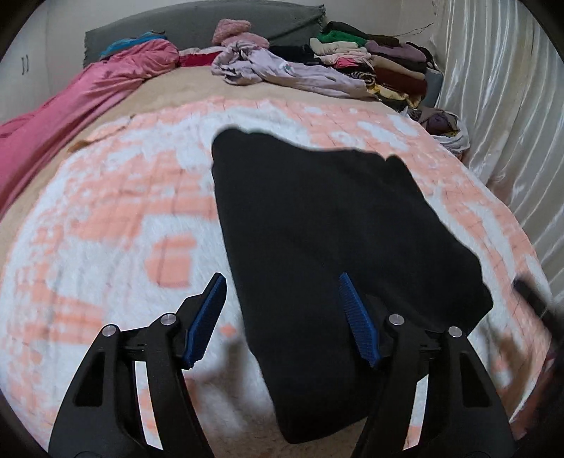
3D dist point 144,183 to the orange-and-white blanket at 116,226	7.2 centimetres.
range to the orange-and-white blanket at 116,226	18.0 centimetres.
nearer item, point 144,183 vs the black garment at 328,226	The black garment at 328,226.
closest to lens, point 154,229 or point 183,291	Point 183,291.
